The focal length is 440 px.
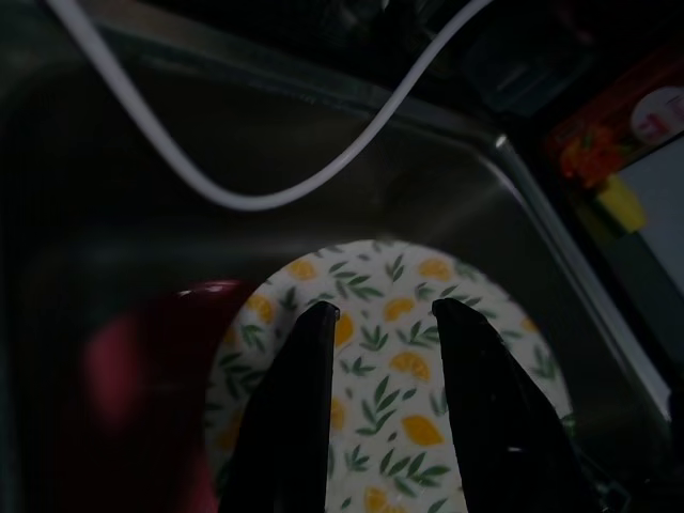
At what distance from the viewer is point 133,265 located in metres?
0.347

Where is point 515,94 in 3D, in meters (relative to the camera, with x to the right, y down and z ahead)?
(0.187, -0.179, 0.484)

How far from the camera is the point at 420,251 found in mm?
187

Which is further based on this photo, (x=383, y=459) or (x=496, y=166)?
(x=496, y=166)

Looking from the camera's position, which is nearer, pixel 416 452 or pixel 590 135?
pixel 416 452

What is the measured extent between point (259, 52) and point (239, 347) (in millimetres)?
213

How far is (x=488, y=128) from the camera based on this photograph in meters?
0.499

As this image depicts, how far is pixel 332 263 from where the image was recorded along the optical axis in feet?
0.560

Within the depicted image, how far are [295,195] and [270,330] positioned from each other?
20.7 cm

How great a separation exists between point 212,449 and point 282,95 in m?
0.245

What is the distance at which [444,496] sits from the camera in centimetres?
14.8

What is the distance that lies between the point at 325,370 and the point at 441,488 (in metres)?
0.094

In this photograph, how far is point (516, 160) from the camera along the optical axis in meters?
0.519

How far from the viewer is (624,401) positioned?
44.0 cm

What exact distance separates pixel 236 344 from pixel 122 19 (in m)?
0.187

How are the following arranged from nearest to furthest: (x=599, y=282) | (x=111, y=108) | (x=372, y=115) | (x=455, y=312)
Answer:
(x=455, y=312)
(x=111, y=108)
(x=372, y=115)
(x=599, y=282)

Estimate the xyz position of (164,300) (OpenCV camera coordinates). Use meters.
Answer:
(-0.146, 0.036, 0.347)

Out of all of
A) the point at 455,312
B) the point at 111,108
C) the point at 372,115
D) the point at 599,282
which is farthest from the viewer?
the point at 599,282

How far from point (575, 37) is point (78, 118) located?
448 mm

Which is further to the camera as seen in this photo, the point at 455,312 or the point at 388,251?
the point at 388,251

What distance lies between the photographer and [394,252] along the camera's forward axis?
7.14 inches

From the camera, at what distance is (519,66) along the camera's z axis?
1.495 ft

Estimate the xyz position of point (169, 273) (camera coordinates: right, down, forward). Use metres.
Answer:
(-0.150, 0.015, 0.367)
